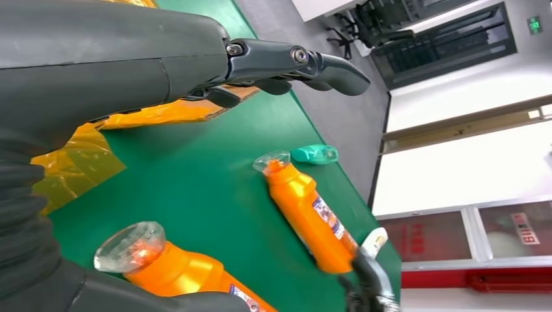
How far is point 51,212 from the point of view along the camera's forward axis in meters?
0.227

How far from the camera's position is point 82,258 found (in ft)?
0.774
